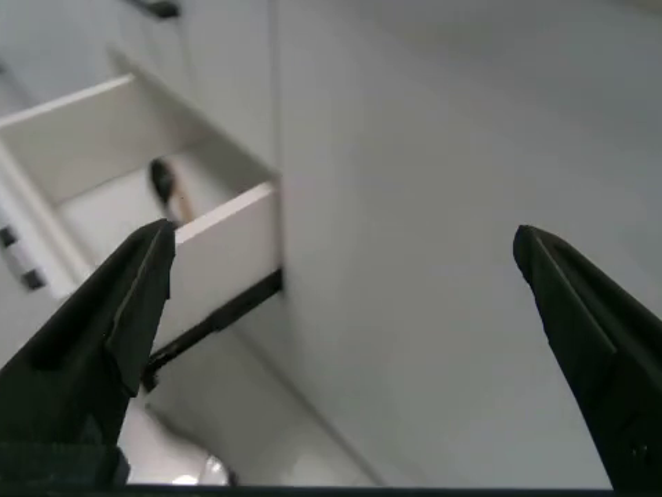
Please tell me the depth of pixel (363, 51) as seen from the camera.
29 centimeters

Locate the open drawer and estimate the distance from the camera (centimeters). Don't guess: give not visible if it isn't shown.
(82, 131), 60 centimeters

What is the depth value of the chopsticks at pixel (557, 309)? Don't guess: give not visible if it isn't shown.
not visible

